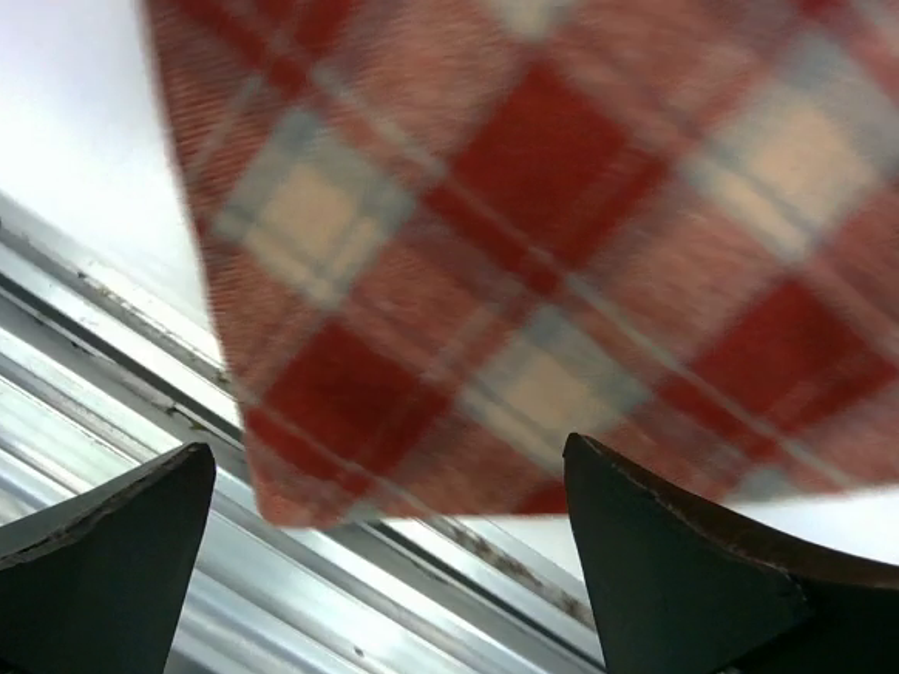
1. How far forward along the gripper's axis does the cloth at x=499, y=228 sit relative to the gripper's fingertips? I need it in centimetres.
6.5 centimetres.
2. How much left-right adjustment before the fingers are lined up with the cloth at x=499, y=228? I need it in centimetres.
3.2 centimetres right.
